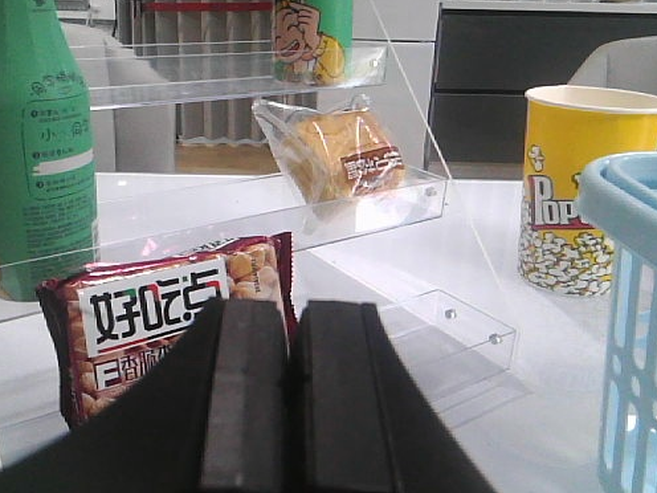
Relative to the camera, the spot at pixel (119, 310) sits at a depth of 327mm.
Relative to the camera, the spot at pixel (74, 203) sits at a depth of 345mm.
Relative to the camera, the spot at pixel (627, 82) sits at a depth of 1630mm.
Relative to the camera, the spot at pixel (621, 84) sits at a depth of 1630mm.
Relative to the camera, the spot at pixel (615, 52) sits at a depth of 1628mm.
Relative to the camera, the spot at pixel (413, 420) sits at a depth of 84mm.
